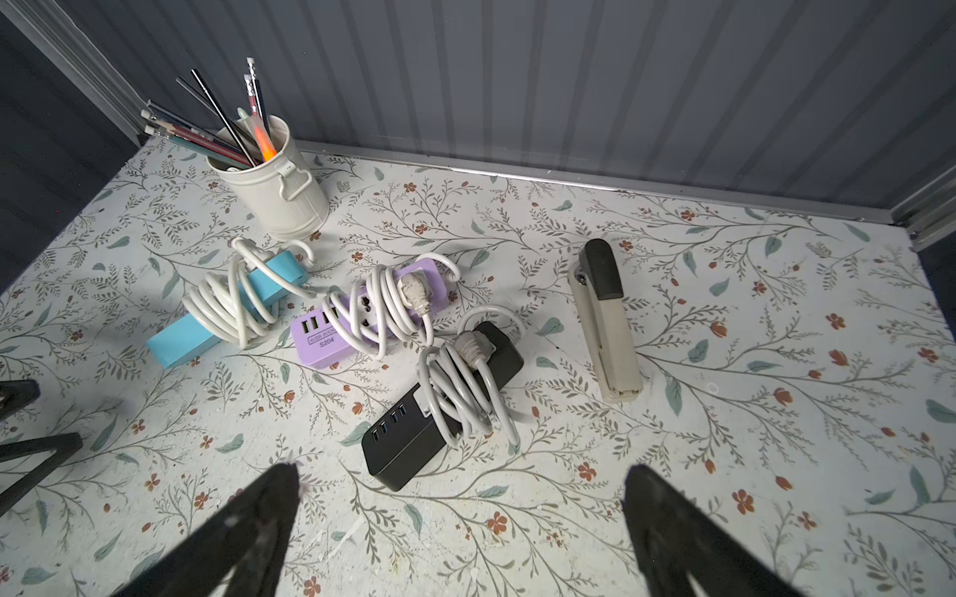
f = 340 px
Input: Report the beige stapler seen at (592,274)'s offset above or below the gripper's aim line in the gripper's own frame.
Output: down: 4.6cm
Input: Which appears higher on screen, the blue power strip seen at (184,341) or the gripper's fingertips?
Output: the blue power strip seen at (184,341)
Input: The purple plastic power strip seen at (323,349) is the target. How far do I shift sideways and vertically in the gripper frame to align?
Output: left: 13.9cm, down: 10.5cm
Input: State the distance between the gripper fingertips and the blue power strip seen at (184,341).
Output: 36.8cm
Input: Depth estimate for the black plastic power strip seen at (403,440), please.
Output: 28.1cm
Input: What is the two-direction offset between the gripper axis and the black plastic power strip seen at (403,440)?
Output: left: 5.2cm, down: 14.1cm
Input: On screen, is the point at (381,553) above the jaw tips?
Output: no
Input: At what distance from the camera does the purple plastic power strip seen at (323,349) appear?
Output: 32.8cm
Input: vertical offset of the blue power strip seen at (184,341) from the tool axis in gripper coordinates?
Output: down: 10.2cm
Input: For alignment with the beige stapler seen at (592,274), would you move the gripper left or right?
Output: right
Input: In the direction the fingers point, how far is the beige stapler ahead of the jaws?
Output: 24.4cm
